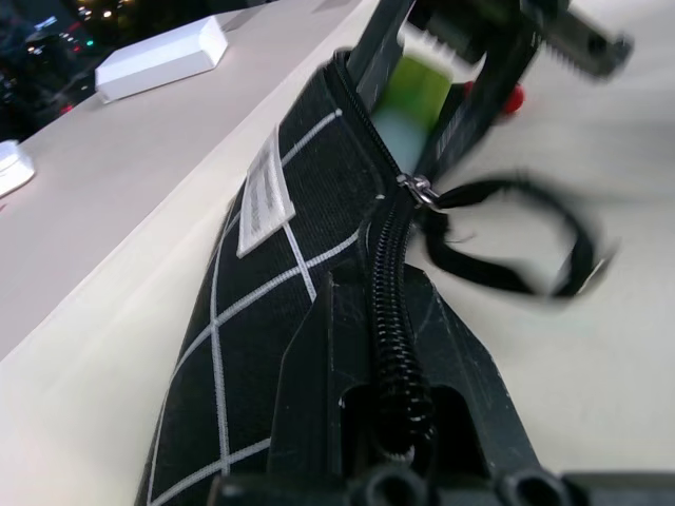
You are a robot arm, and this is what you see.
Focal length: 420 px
does the zip slider at x=418, y=191 exceed 71 mm in distance from the camera
Yes or no?
yes
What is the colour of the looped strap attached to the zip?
Black
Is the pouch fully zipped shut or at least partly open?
At least partly open
is the spot at x=526, y=27 nearer to camera compared to the spot at x=245, y=194
Yes or no?
yes
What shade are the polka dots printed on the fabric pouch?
It has pale crossing lines, not polka dots.
What depth does the camera see the spot at x=388, y=231 at? Answer in mm. No need to be exact.
Around 90 mm.
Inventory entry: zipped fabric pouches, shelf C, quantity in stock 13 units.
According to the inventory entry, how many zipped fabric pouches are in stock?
The entry lists 13 units in stock.
